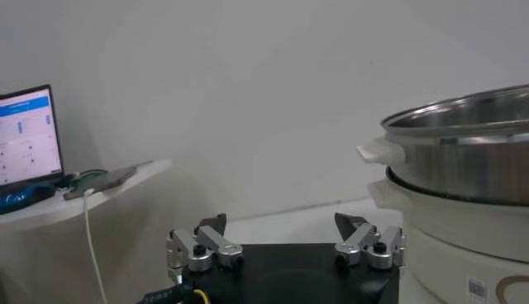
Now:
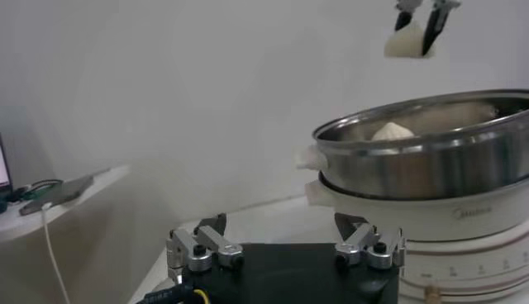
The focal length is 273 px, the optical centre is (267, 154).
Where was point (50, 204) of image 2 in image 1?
[92, 190]
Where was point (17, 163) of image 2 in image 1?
[70, 152]
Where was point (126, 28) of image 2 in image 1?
[174, 17]
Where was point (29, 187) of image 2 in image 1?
[77, 175]
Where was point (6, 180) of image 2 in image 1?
[58, 168]
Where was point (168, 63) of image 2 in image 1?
[215, 52]
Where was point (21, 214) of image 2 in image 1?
[65, 199]
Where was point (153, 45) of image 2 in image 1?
[200, 34]
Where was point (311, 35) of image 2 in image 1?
[371, 19]
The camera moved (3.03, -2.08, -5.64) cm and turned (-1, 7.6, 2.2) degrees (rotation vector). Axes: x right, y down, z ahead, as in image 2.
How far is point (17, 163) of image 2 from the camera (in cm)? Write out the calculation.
Same point in image 1: (70, 152)
Lens distortion: small
With the camera's turn undone = (70, 152) rotated by (1, -7.6, -2.2) degrees = (9, 156)
Parallax in x = 9 - 17 = -8 px, too small to triangulate
Depth by eye ~ 76.5 cm
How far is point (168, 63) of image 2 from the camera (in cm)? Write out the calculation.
Same point in image 1: (215, 52)
Lens distortion: small
With the camera's turn undone = (215, 52) rotated by (1, -7.6, -2.2) degrees = (172, 46)
Parallax in y = 46 - 63 = -17 px
Pixels from centre = 46 - 154 = -108 px
Depth = (focal length * move down - pixels from centre * move ahead) / parallax = (273 * (-2.08) - (-108) * (-5.64)) / (-17) = (-567.84 - 609.12) / (-17) = -1176.96 / (-17) = 69.2 cm
